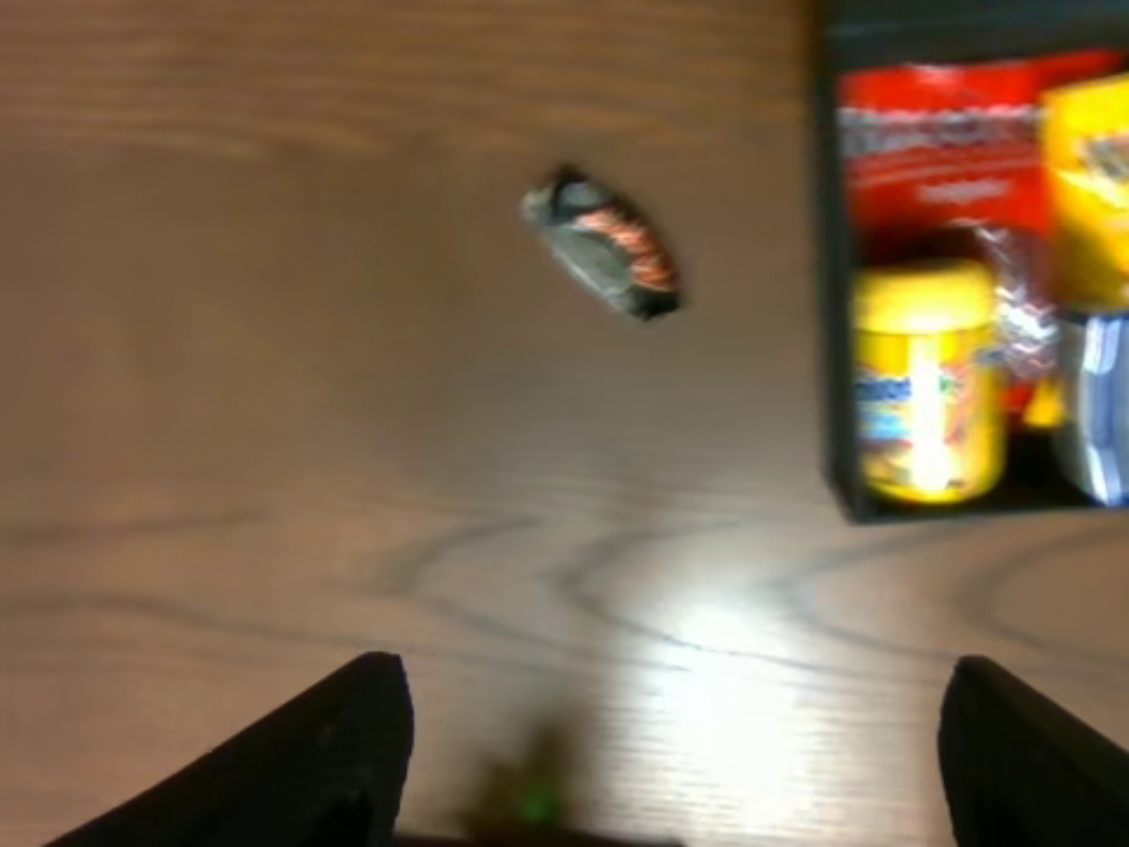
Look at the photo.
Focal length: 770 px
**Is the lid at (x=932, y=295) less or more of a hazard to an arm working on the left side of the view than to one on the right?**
less

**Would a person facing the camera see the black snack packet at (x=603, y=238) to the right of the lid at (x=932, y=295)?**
yes

